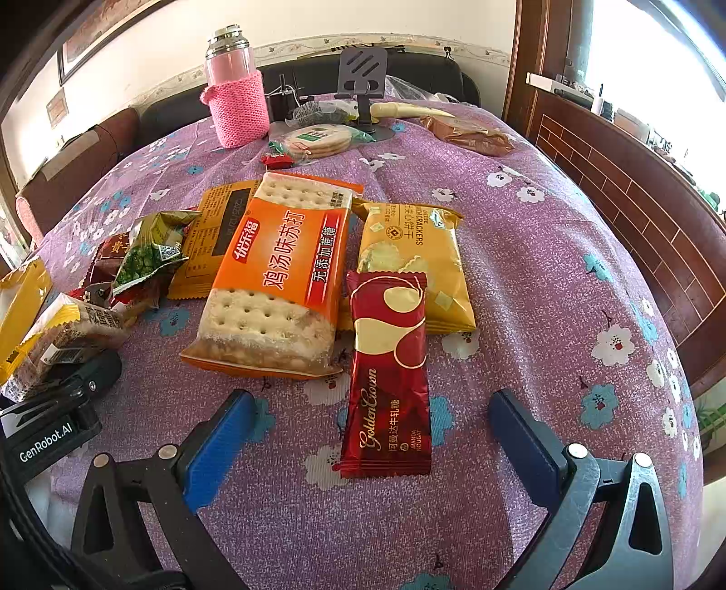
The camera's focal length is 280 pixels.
(1) what's the real distance the point at [473, 505] to the point at [416, 469]
Solution: 2.9 centimeters.
(2) Who is nearer to the camera, the point at [223, 213] or the red nougat bar at [389, 376]?
Solution: The red nougat bar at [389, 376].
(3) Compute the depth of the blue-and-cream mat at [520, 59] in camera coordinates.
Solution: There isn't a blue-and-cream mat in this view.
